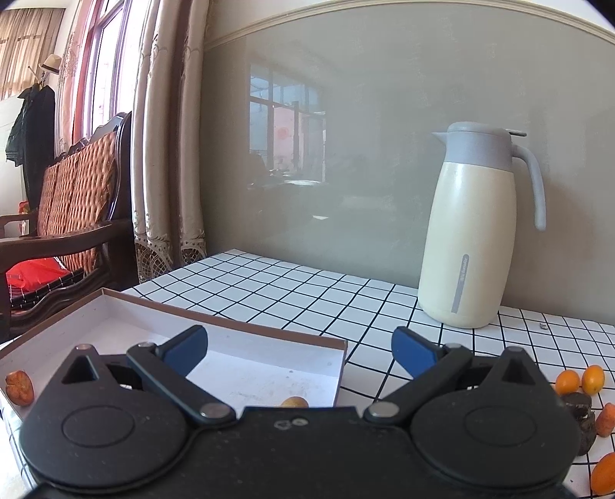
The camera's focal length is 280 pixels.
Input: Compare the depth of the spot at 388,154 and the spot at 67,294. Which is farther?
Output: the spot at 67,294
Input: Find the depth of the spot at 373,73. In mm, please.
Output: about 431 millimeters
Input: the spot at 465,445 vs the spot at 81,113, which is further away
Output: the spot at 81,113
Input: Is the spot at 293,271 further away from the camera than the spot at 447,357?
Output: yes
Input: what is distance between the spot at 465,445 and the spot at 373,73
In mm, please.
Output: about 553 millimeters
